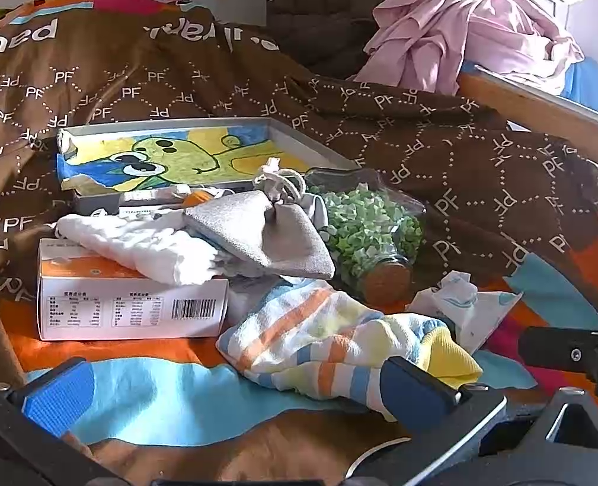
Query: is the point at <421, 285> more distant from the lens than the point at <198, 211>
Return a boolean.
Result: True
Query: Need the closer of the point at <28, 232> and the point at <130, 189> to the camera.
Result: Going with the point at <28, 232>.
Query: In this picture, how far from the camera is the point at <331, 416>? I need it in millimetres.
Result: 243 millimeters or so.
